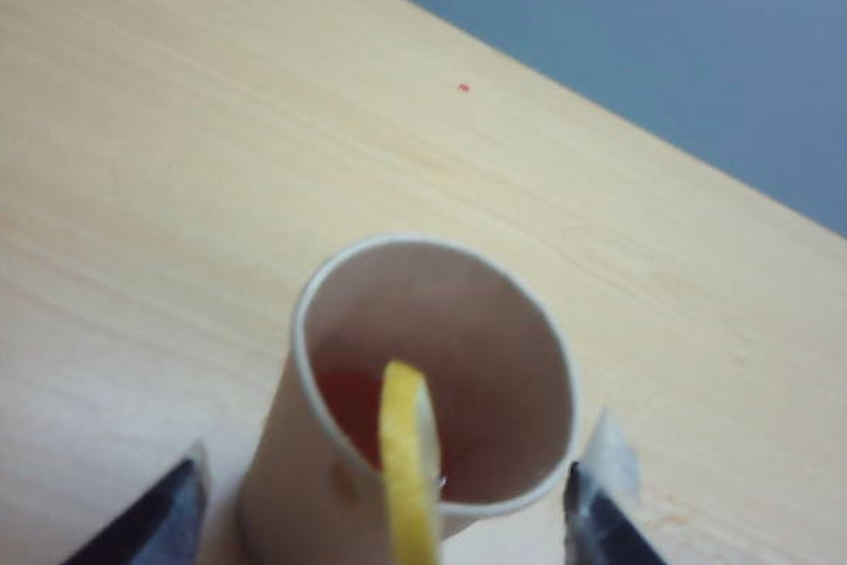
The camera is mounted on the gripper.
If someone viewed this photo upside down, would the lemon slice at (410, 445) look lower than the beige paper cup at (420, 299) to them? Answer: no
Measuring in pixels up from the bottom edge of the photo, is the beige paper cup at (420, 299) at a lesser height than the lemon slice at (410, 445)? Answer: no
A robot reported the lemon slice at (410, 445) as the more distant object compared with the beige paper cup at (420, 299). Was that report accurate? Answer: no
